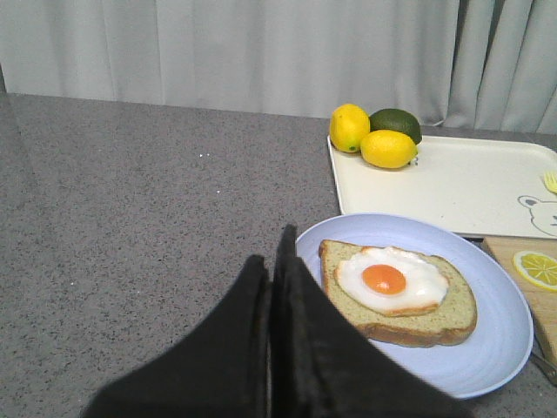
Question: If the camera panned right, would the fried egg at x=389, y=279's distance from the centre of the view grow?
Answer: No

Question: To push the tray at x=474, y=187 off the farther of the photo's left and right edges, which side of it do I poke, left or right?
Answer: Right

